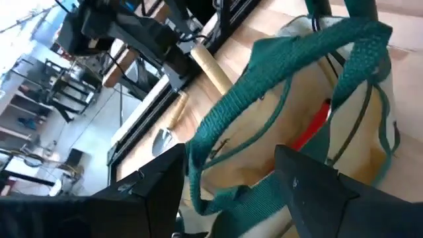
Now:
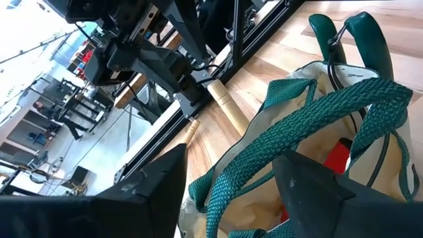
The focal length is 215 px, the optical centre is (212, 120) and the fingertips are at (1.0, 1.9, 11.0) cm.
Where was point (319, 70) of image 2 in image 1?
[305, 27]
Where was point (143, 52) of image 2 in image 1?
[120, 16]
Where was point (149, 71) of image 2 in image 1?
[128, 36]
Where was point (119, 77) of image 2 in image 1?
[99, 45]
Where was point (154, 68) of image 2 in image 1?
[133, 32]
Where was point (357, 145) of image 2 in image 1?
[338, 94]
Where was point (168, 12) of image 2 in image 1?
out of view
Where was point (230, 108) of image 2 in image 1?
[216, 73]
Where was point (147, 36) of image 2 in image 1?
[131, 7]
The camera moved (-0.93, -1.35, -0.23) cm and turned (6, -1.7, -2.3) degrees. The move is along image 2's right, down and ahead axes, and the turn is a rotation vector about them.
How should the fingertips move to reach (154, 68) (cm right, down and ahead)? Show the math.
Match in image 1: (133, 32)
Lens distortion: small
Without the rotation = (133, 32) rotated by (-6, 1.7, 2.3) degrees = (146, 55)
Shift in y = 55 - 68 = -13 px
Pixels from centre = 55 - 120 = -65 px
Depth = (focal length * move down - pixels from centre * move ahead) / shift = (215 * (-1.35) - (-65) * (-0.23)) / (-13) = (-290.25 - 14.95) / (-13) = -305.2 / (-13) = 23.5 cm
Right of the camera = (x - centre x) * depth / focal length = (154 - 212) * 23.5 / 215 = -6.3 cm
Down from the camera = (y - centre y) * depth / focal length = (68 - 120) * 23.5 / 215 = -5.7 cm
Offset = (right, down, depth) - fingertips = (-6.3, -5.7, 23.5) - (1.0, 1.9, 11.0) = (-7.3, -7.6, 12.5) cm
Would closing now pinch that exact spot? no
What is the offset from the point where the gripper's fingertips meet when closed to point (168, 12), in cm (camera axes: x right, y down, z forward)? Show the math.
Match in image 1: out of view, so can't triangulate
Depth ≈ 20.2 cm
Right of the camera = (x - centre x) * depth / focal length = (168 - 212) * 20.2 / 215 = -4.1 cm
Down from the camera = (y - centre y) * depth / focal length = (12 - 120) * 20.2 / 215 = -10.1 cm
Offset = (right, down, depth) - fingertips = (-4.1, -10.1, 20.2) - (1.0, 1.9, 11.0) = (-5.1, -12.0, 9.2) cm
Would closing now pinch that exact spot? no
